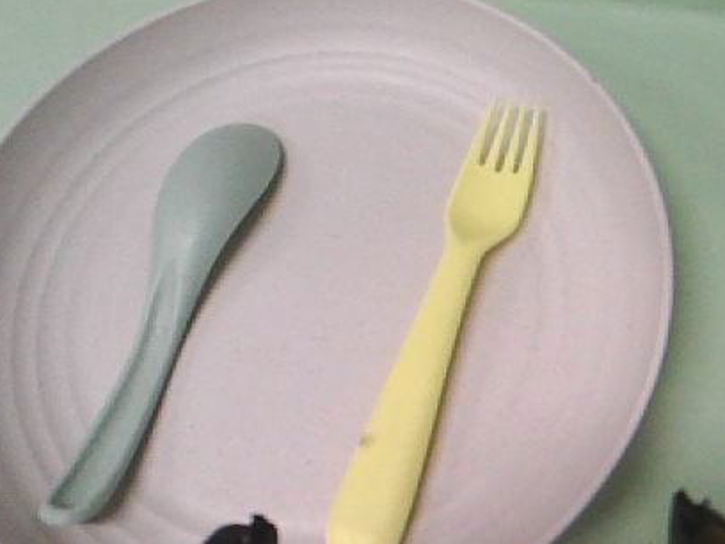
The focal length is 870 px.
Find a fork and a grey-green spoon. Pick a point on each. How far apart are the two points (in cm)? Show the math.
Fork: at (489, 198), depth ≈ 29.0 cm
Grey-green spoon: at (221, 176), depth ≈ 28.9 cm
Difference across the image ≈ 8.9 cm
Depth difference = 29.0 - 28.9 = 0.1 cm
Total distance = √(difference across the image² + depth difference²) = √(8.9² + 0.1²) = 8.9 cm
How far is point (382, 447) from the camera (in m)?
0.255
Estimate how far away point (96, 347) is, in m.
0.285
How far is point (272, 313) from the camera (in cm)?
28.5
